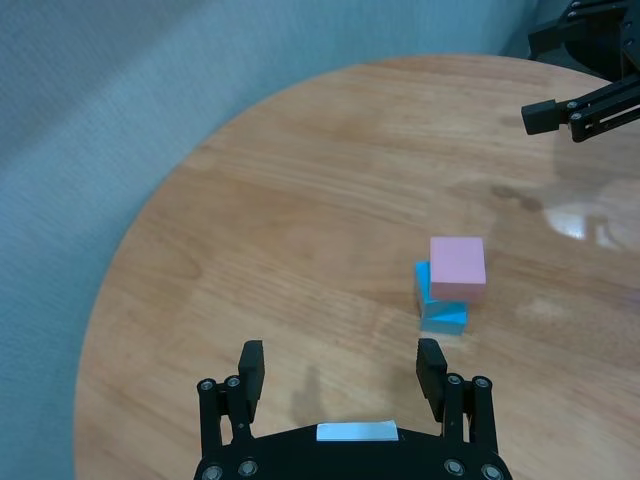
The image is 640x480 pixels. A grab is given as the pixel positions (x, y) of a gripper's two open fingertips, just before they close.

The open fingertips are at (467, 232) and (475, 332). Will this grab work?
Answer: Yes

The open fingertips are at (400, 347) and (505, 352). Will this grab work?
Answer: No

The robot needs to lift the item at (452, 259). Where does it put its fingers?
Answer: [[399, 283], [496, 284]]

